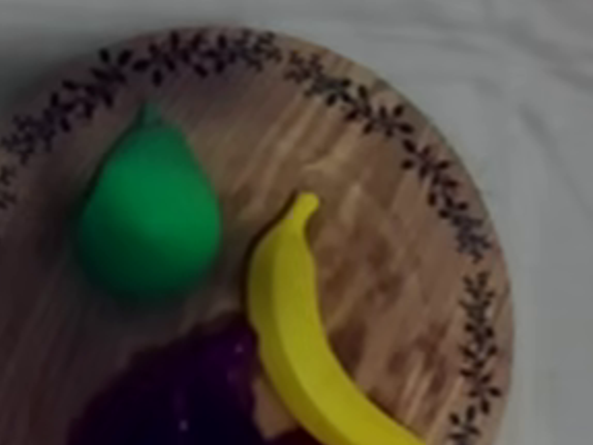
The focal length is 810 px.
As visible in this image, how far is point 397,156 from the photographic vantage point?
0.41 meters

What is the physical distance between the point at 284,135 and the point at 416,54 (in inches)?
3.69

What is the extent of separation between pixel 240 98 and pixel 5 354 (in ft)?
0.54

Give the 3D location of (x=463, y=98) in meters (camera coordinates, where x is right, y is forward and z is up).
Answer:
(0.094, 0.440, 0.069)

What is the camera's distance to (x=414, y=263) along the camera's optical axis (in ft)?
1.36

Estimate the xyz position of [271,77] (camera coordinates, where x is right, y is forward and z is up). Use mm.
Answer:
(-12, 395, 72)

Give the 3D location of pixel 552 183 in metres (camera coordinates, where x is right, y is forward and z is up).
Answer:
(0.151, 0.456, 0.023)

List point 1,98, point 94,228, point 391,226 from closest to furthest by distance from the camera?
point 94,228
point 1,98
point 391,226

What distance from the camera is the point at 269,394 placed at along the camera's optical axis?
380 millimetres

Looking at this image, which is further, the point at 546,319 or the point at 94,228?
the point at 546,319

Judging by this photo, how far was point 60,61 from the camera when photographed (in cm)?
36.3

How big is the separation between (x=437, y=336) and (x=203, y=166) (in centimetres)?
15.0

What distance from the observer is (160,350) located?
0.36m

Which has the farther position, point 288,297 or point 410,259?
point 410,259

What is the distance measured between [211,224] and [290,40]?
4.63 inches

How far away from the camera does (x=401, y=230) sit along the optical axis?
41.5cm

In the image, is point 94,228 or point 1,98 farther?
point 1,98

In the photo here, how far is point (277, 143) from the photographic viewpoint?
396 mm

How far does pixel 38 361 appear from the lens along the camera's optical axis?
1.129ft

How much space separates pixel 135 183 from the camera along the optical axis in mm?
323

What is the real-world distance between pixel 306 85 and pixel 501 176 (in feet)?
0.41

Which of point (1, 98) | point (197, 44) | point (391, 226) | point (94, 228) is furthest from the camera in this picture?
point (391, 226)

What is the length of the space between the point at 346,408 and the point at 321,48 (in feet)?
0.59
